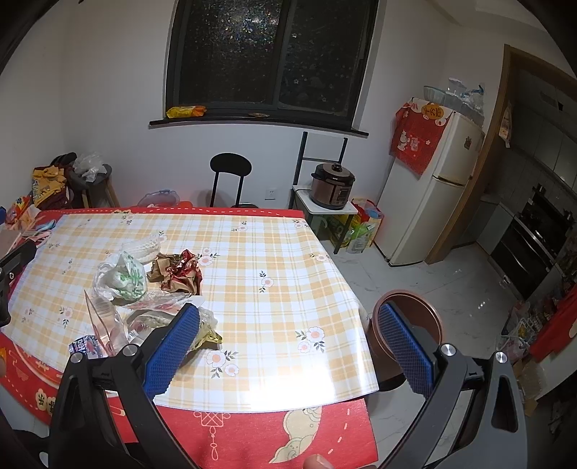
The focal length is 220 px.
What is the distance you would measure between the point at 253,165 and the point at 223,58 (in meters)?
0.81

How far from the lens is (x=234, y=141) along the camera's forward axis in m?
1.34

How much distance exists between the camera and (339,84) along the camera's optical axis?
4.494ft

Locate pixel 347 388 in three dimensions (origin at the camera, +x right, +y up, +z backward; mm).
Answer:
(114, -281, -342)

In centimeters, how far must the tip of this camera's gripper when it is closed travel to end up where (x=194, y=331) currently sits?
5.8

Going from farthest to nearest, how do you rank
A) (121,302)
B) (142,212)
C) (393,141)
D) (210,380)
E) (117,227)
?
(393,141)
(142,212)
(117,227)
(121,302)
(210,380)

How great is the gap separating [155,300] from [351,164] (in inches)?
67.23

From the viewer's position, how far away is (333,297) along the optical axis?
502 millimetres

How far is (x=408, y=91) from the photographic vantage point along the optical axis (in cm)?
133.1

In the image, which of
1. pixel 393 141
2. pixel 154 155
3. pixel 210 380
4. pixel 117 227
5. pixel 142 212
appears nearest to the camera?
pixel 210 380

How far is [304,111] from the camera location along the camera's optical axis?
1457 mm

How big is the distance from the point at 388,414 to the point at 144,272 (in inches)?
50.61

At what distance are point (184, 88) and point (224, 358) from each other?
4.912ft

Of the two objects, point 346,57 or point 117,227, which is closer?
point 117,227

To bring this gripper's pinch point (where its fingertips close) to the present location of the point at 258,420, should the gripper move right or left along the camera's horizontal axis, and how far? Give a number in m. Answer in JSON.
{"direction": "left", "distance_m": 0.052}

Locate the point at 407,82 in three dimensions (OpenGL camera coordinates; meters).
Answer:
(0.983, 1.288, -1.277)

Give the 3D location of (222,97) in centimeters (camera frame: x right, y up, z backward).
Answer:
(-43.4, 94.2, -120.9)

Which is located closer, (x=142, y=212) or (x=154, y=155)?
(x=142, y=212)

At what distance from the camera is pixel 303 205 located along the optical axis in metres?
1.51

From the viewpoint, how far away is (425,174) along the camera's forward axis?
4.267ft

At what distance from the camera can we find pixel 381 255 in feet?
6.08

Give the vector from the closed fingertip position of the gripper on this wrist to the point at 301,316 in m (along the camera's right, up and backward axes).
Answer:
(0.030, -0.135, -0.348)

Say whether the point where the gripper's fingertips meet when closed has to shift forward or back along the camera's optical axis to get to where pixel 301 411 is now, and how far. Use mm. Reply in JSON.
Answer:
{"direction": "forward", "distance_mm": 183}

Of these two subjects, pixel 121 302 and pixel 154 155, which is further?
pixel 154 155

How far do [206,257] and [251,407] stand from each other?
396mm

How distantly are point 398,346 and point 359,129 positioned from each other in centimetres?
178.2

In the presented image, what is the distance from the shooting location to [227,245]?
622mm
